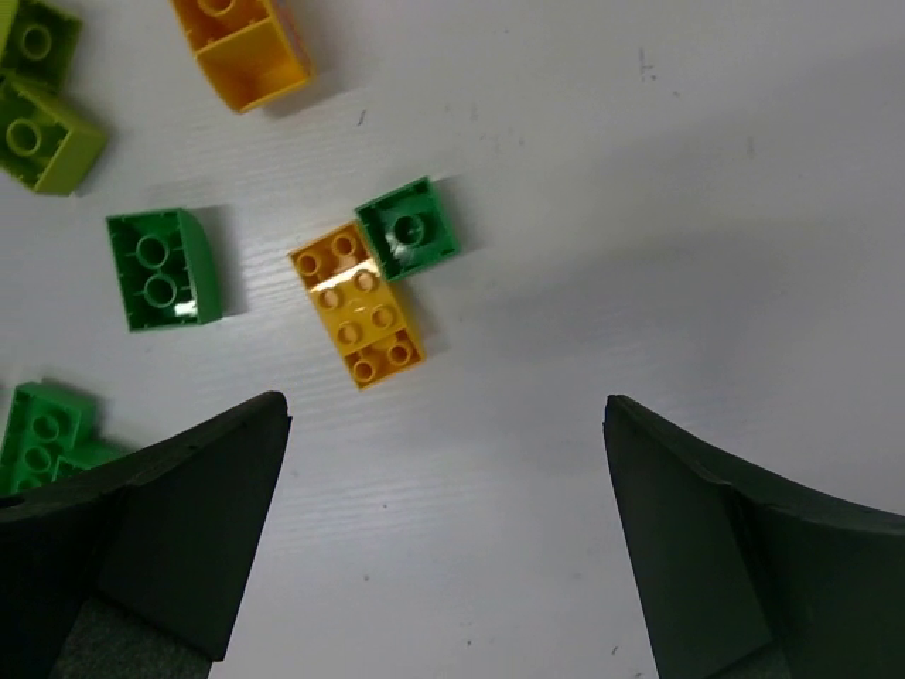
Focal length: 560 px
Input: A tight bounding box around the green brick at (410, 234) must grow to also include the orange lego at (249, 50). Which side edge has to be pushed outward, the left or right one?
(1) right
(2) left
Output: (2)
Input: If something is placed just left of the orange lego at (249, 50) in the picture, is it on the side of the orange lego at (249, 50) that faces the green brick at (410, 234)?
(1) no
(2) yes
Output: (1)
